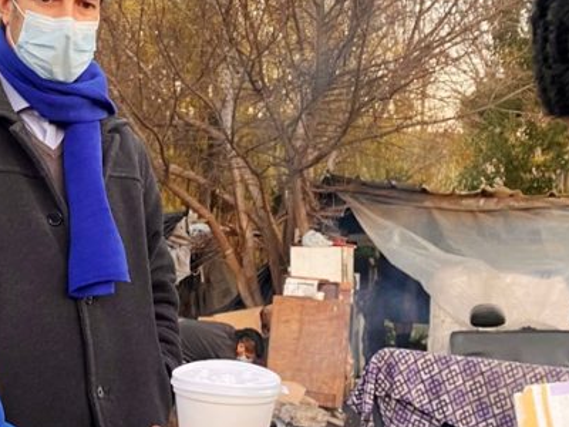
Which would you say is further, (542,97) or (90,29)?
(90,29)

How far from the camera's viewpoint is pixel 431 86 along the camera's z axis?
11.2 meters

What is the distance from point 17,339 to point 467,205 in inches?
348

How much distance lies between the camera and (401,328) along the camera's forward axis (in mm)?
11211

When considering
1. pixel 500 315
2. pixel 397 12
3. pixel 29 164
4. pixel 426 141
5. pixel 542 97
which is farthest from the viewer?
pixel 426 141

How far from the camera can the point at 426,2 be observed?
1036 cm

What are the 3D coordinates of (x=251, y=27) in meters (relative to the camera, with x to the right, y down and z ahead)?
(-0.39, -2.09, 10.07)

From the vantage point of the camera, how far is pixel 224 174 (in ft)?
37.7

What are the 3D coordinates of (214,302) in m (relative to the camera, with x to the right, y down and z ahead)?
(-1.00, 1.26, 12.42)

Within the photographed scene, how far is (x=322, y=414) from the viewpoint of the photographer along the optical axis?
30.6ft

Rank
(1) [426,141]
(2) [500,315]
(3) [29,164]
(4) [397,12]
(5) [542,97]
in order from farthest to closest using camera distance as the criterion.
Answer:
1. (1) [426,141]
2. (4) [397,12]
3. (2) [500,315]
4. (3) [29,164]
5. (5) [542,97]

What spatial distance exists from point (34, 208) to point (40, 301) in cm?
29

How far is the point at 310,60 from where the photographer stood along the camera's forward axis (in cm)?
1019

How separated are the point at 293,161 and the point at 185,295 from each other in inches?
114

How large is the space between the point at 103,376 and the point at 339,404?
7.09 m

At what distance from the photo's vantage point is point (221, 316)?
1049 cm

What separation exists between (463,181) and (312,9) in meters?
6.23

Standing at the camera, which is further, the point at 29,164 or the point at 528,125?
the point at 528,125

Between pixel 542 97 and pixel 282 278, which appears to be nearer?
pixel 542 97

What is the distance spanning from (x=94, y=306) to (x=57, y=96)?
2.34 ft

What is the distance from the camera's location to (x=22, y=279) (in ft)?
8.69

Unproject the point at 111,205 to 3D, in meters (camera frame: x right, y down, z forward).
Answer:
(-0.58, -0.03, 2.95)

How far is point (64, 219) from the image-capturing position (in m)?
2.76
